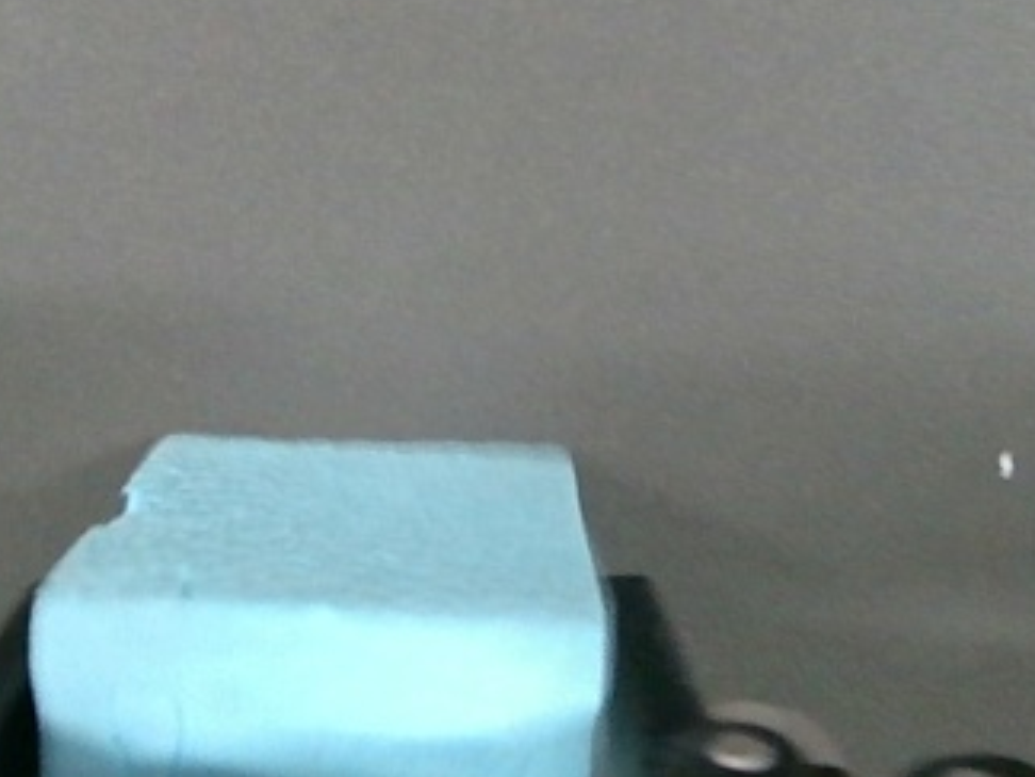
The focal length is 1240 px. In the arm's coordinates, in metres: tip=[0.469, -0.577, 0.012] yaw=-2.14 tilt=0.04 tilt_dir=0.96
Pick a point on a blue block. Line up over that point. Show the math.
Blue block: at (314, 714)
Spot straight below the gripper: (344, 686)
Error right in the picture ≈ 0.001 m
Error up in the picture ≈ 0.015 m (as if seen from straight overhead; perspective puts the point's pixel below the landing spot)
Picture right, in the arm's axes = (cos(yaw), sin(yaw)) = (cos(-2.14), sin(-2.14)) = (-0.539, -0.842)
Picture up, in the arm's axes = (-sin(yaw), cos(yaw)) = (0.842, -0.539)
Move = error right * picture right + error up * picture up = 0.001 * (-0.539, -0.842) + 0.015 * (0.842, -0.539) = (0.012, -0.009) m
Target = tip + move = (0.469, -0.577) + (0.012, -0.009) = (0.481, -0.586) m
Length of the move = sqrt(0.012^2 + (-0.009)^2) = 0.015 m
Lined up before moving (within 0.02 m)? 0.015 < 0.02, so yes
